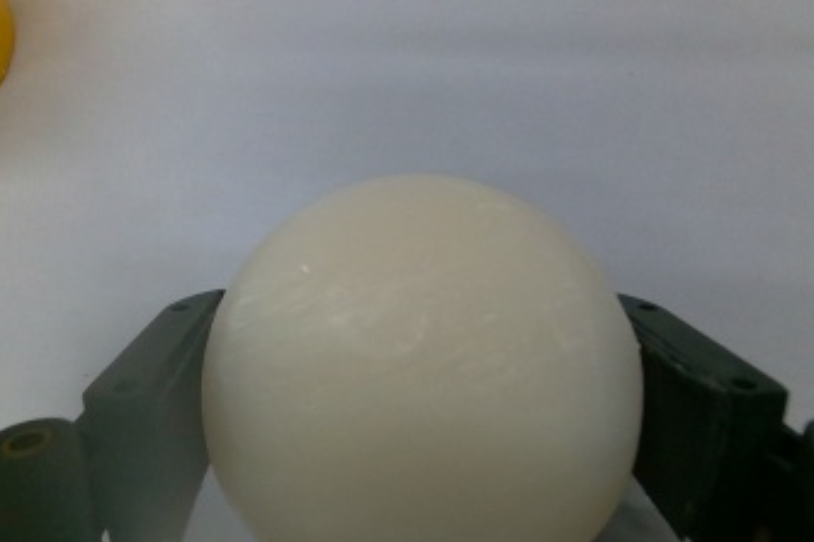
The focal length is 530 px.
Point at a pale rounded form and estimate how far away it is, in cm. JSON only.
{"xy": [424, 363], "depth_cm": 6.8}
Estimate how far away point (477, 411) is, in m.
0.067
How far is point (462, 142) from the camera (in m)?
0.135
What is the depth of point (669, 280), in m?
0.118
